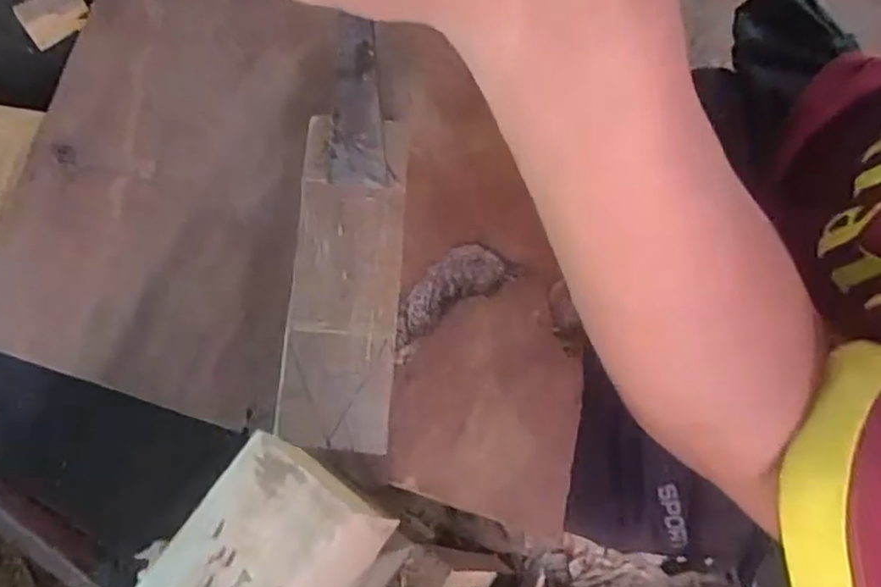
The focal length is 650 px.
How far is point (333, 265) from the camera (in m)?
0.245
